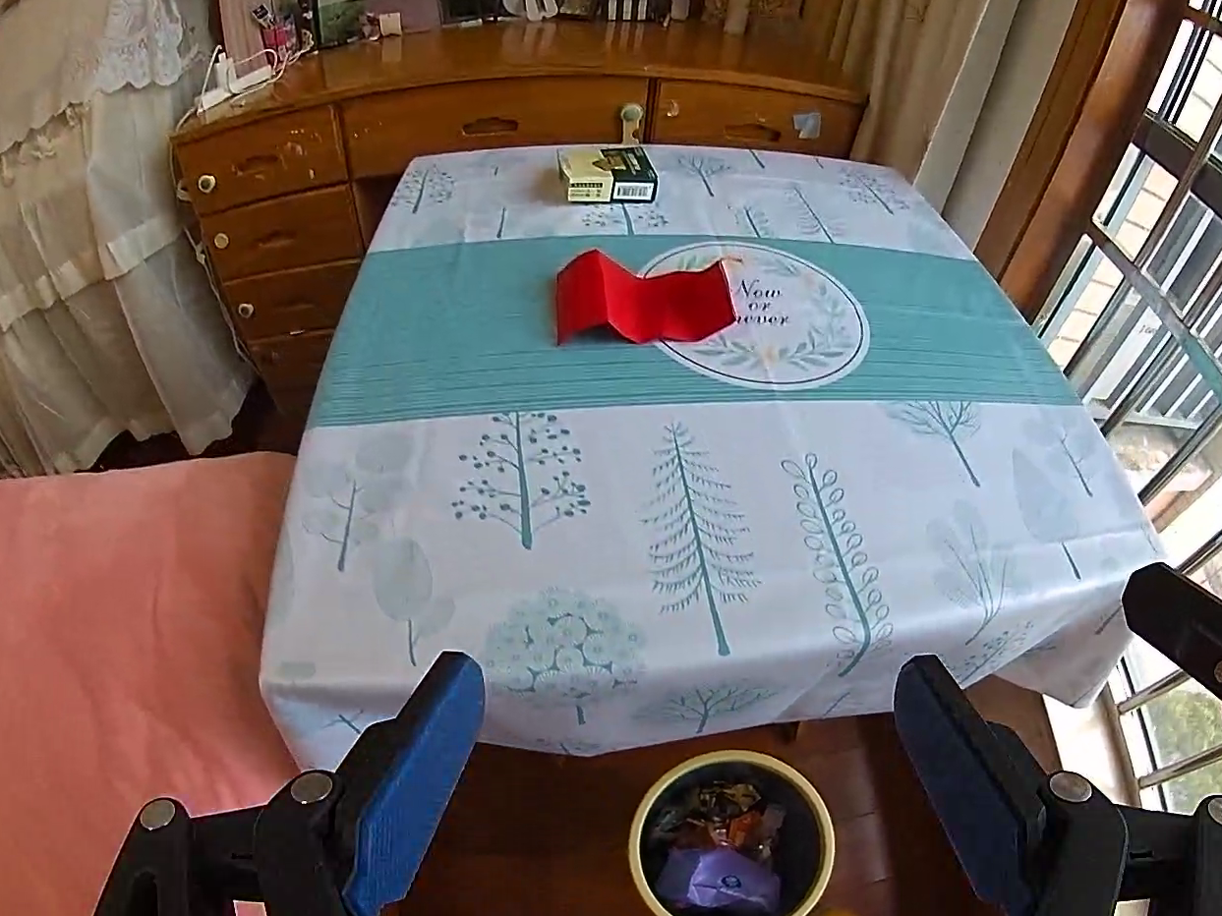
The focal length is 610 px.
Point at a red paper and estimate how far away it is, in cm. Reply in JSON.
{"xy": [594, 292], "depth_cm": 45.8}
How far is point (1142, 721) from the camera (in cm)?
66.6
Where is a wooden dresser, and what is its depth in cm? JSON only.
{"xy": [288, 172], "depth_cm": 76.8}
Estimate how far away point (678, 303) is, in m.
0.49
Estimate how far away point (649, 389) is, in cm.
44.0
